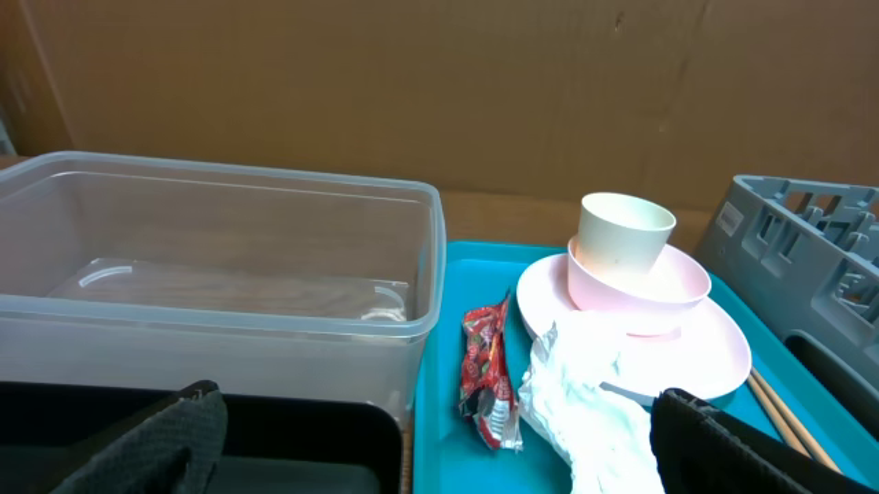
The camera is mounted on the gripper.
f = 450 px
[request] If the gripper moved sideways into the tissue located at (594, 424), which side of the gripper, left or right, would trail behind the contact, as the camera sees it?
[reply] left
[request] With the camera held level facing north, which way from centre lies the bowl located at (651, 301), east or west?
[reply] east
[request] Suppose you stand behind the camera facing the same way. Which shoulder, left or right, is the bowl located at (651, 301) farther from?
[reply] left
[request] Is there more horizontal room between the tissue located at (594, 424) and the left edge of the photo than between it and the right edge?
[reply] yes
